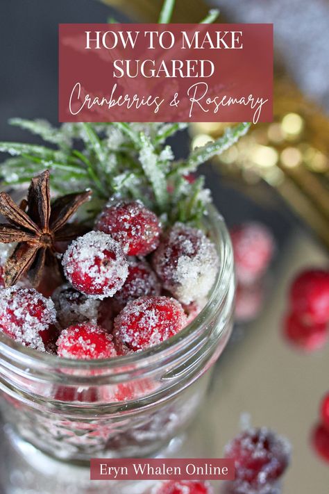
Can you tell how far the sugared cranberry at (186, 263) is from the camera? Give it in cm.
approximately 21.9 centimeters
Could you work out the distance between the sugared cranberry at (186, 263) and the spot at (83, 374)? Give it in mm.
approximately 40 millimeters
